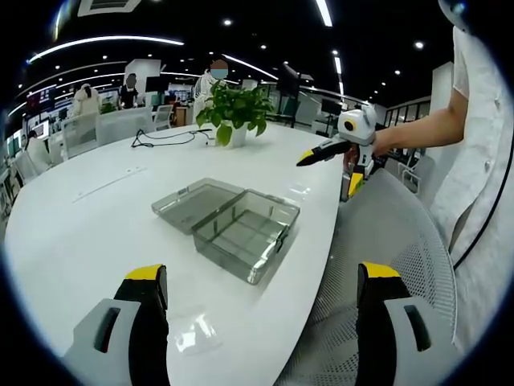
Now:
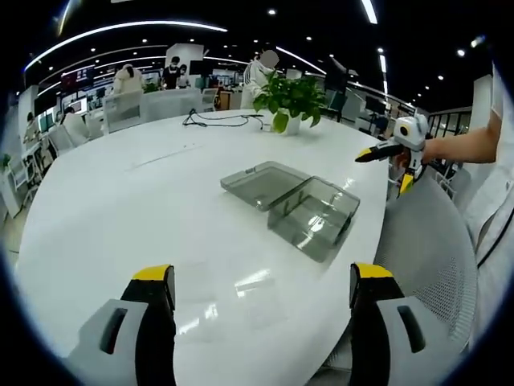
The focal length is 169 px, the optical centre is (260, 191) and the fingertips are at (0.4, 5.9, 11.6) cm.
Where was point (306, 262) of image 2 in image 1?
[238, 285]
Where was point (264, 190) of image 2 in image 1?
[194, 212]
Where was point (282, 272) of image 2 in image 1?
[211, 298]
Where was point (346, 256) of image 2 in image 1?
[286, 274]
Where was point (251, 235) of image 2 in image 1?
[181, 260]
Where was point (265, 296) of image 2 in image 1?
[194, 325]
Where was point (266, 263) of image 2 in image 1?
[195, 290]
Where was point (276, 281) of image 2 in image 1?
[205, 309]
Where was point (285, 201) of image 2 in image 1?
[213, 221]
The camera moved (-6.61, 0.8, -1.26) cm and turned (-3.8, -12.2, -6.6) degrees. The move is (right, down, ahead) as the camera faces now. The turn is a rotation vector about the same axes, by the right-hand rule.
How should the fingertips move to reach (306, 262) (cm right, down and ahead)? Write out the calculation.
Match in image 1: (238, 285)
Lens distortion: too large to triangulate
Estimated depth ≈ 22.5 cm
Right of the camera ≈ 6.7 cm
Down from the camera ≈ 10.3 cm
Offset = (right, down, depth) - fingertips = (6.7, 10.3, 22.5) - (0.4, 5.9, 11.6) = (6.3, 4.4, 10.9) cm
Between the fingers? no
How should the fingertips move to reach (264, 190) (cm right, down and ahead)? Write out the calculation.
Match in image 1: (194, 212)
Lens distortion: too large to triangulate
Estimated depth ≈ 31.5 cm
Right of the camera = (x - centre x) * depth / focal length = (264 - 260) * 31.5 / 169 = 0.7 cm
Down from the camera = (y - centre y) * depth / focal length = (190 - 191) * 31.5 / 169 = -0.2 cm
Offset = (right, down, depth) - fingertips = (0.7, -0.2, 31.5) - (0.4, 5.9, 11.6) = (0.3, -6.1, 19.9) cm
Between the fingers? no
